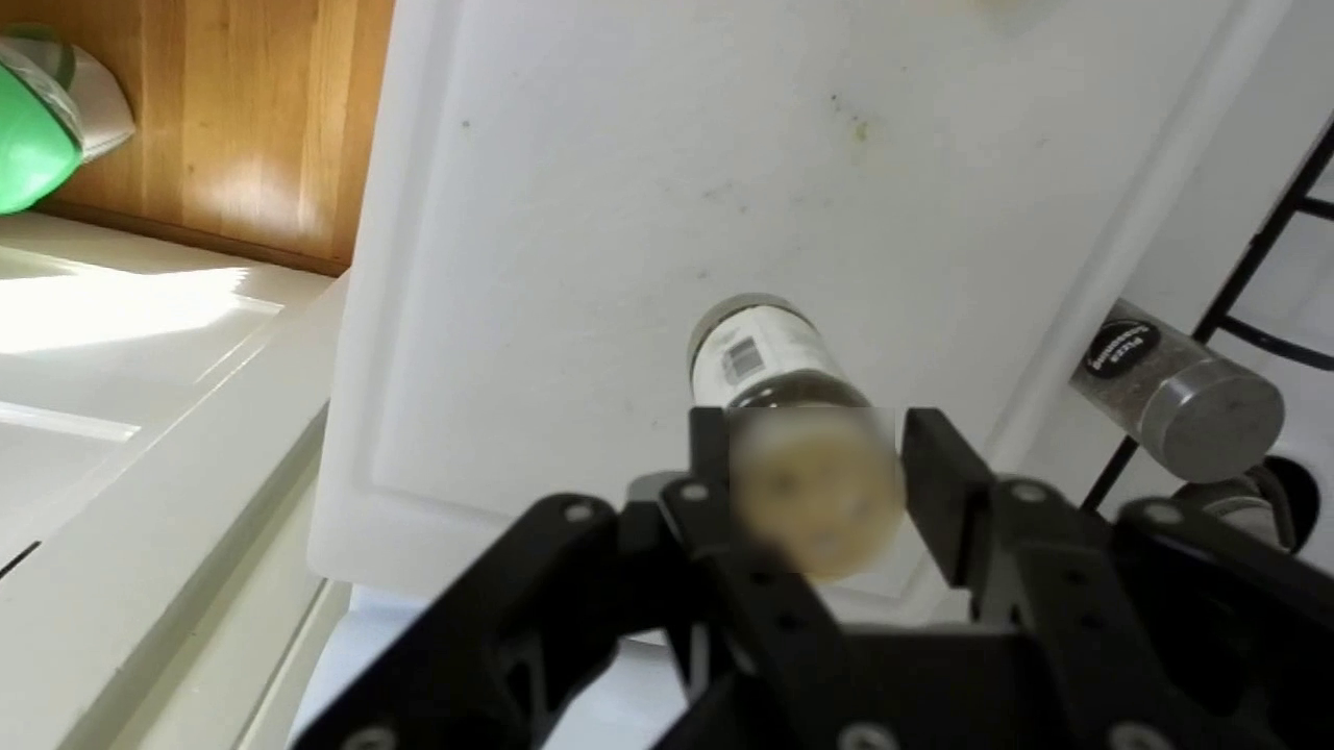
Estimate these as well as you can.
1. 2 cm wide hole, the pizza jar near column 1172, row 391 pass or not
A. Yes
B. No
B
